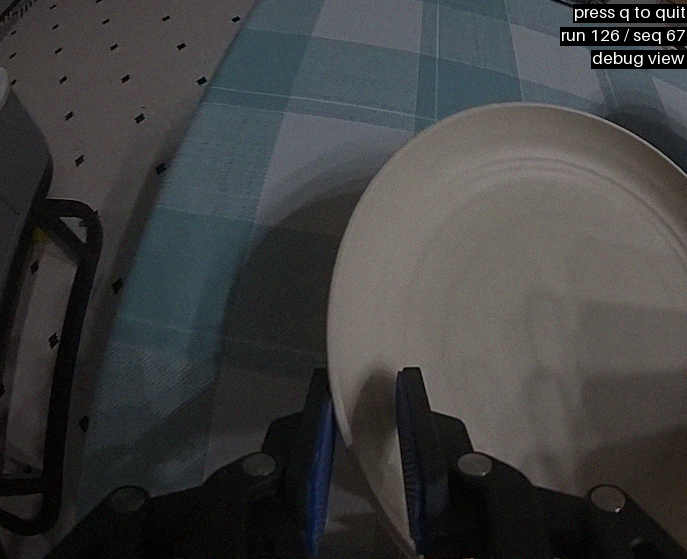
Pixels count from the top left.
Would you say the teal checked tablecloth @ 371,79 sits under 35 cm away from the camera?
Yes.

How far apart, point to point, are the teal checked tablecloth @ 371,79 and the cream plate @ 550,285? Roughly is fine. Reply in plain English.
~17 cm

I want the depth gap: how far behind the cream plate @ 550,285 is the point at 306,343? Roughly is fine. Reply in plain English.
The point at 306,343 is farther by 4 cm.

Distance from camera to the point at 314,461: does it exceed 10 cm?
No.

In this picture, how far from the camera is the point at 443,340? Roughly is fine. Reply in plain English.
It's roughly 14 cm from the lens.

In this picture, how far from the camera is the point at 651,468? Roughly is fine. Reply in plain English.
Somewhere near 13 cm.

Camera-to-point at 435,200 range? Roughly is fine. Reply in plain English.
The camera is 15 cm from the point at 435,200.

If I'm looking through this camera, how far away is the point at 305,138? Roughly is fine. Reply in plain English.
Roughly 23 cm from the viewpoint.

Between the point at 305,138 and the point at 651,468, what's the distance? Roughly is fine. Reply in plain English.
About 23 cm, straight-line.

